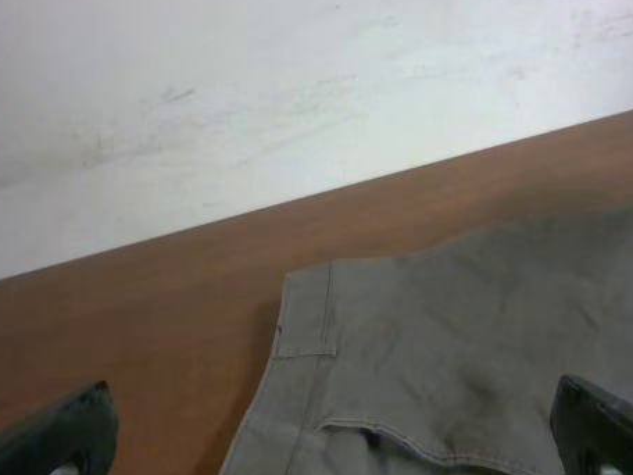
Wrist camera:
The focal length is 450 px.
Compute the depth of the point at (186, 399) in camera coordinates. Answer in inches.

Approx. 13.7 inches.

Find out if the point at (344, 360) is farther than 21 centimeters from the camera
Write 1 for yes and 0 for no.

1

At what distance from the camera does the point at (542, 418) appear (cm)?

Approx. 26.6 centimeters.

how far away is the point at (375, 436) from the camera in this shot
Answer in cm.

Approx. 28.2 centimeters.

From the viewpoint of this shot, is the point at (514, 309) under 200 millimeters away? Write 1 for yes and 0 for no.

0

